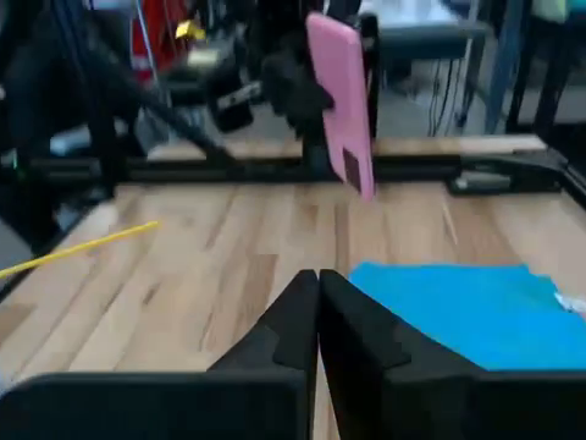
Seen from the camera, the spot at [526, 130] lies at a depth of 78.5 in.
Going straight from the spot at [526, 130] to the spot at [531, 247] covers 71.8 in.
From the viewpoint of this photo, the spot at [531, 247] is 18.6 in away.
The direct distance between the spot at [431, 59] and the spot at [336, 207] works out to 17.2 in.
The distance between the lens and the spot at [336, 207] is 23.0 in.
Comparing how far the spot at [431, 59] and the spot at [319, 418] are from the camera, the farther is the spot at [431, 59].
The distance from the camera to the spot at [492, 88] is 81.5 in.
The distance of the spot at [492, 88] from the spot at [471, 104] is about 10.7 in.
